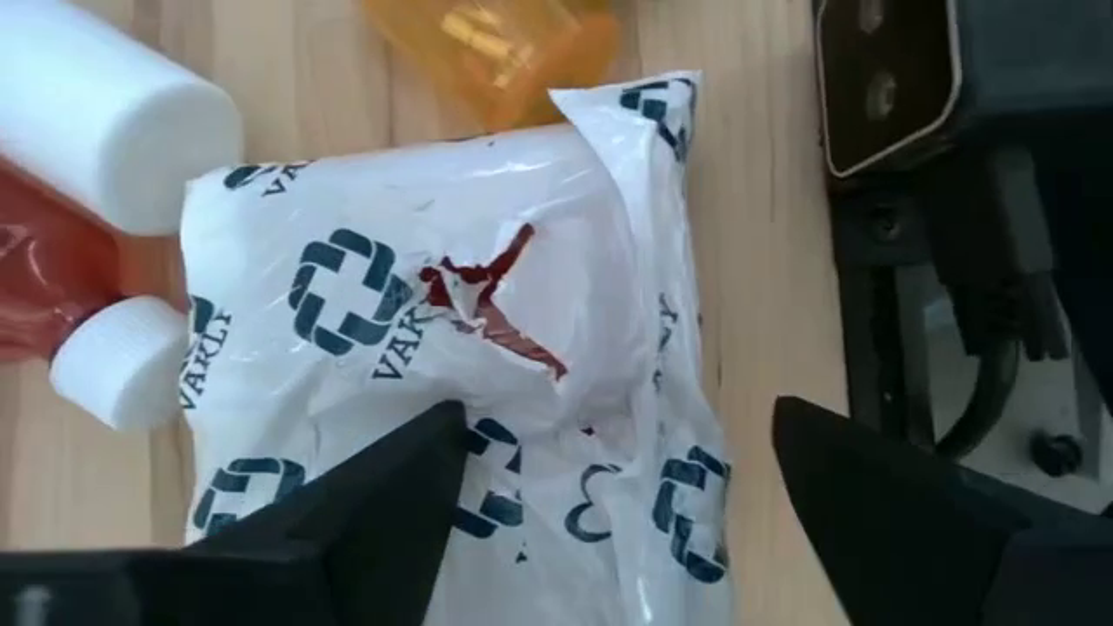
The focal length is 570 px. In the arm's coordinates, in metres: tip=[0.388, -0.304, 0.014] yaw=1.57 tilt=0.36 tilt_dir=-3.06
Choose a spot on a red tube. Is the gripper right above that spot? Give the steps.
Red tube: at (42, 261)
Going straight down, the gripper lands at: (612, 416)
Offset right in the image: about -0.123 m
Offset up in the image: about 0.032 m
Image right, in the arm's axes = (cos(yaw), sin(yaw)) = (cos(1.57), sin(1.57)) = (0.001, 1.000)
Image up, in the arm's axes = (-sin(yaw), cos(yaw)) = (-1.000, 0.001)
Move = offset right * image right + offset up * image up = -0.123 * (0.001, 1.000) + 0.032 * (-1.000, 0.001) = (-0.032, -0.123) m
Goal = tip + move = (0.388, -0.304) + (-0.032, -0.123) = (0.356, -0.427) m
Distance to move = sqrt((-0.032)^2 + (-0.123)^2) = 0.127 m
Lined up (within 0.02 m)? 0.127 >= 0.02, so no
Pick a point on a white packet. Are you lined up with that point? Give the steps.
White packet: at (505, 331)
Going straight down, the gripper lands at: (612, 416)
Offset right in the image: about -0.018 m
Offset up in the image: about 0.017 m
Image right, in the arm's axes = (cos(yaw), sin(yaw)) = (cos(1.57), sin(1.57)) = (0.001, 1.000)
Image up, in the arm's axes = (-sin(yaw), cos(yaw)) = (-1.000, 0.001)
Move = offset right * image right + offset up * image up = -0.018 * (0.001, 1.000) + 0.017 * (-1.000, 0.001) = (-0.017, -0.018) m
Goal = tip + move = (0.388, -0.304) + (-0.017, -0.018) = (0.371, -0.322) m
Distance to move = sqrt((-0.017)^2 + (-0.018)^2) = 0.025 m
Lined up (within 0.02 m)? 0.025 >= 0.02, so no
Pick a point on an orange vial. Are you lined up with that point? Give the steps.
Orange vial: at (496, 42)
Going straight down, the gripper lands at: (612, 416)
Offset right in the image: about -0.022 m
Offset up in the image: about 0.074 m
Image right, in the arm's axes = (cos(yaw), sin(yaw)) = (cos(1.57), sin(1.57)) = (0.001, 1.000)
Image up, in the arm's axes = (-sin(yaw), cos(yaw)) = (-1.000, 0.001)
Move = offset right * image right + offset up * image up = -0.022 * (0.001, 1.000) + 0.074 * (-1.000, 0.001) = (-0.074, -0.022) m
Goal = tip + move = (0.388, -0.304) + (-0.074, -0.022) = (0.314, -0.326) m
Distance to move = sqrt((-0.074)^2 + (-0.022)^2) = 0.077 m
Lined up (within 0.02 m)? 0.077 >= 0.02, so no
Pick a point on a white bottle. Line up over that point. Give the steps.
White bottle: at (105, 96)
Going straight down, the gripper lands at: (612, 416)
Offset right in the image: about -0.095 m
Offset up in the image: about 0.062 m
Image right, in the arm's axes = (cos(yaw), sin(yaw)) = (cos(1.57), sin(1.57)) = (0.001, 1.000)
Image up, in the arm's axes = (-sin(yaw), cos(yaw)) = (-1.000, 0.001)
Move = offset right * image right + offset up * image up = -0.095 * (0.001, 1.000) + 0.062 * (-1.000, 0.001) = (-0.062, -0.095) m
Goal = tip + move = (0.388, -0.304) + (-0.062, -0.095) = (0.326, -0.399) m
Distance to move = sqrt((-0.062)^2 + (-0.095)^2) = 0.113 m
Lined up before the move (within 0.02 m)? 0.113 >= 0.02, so no
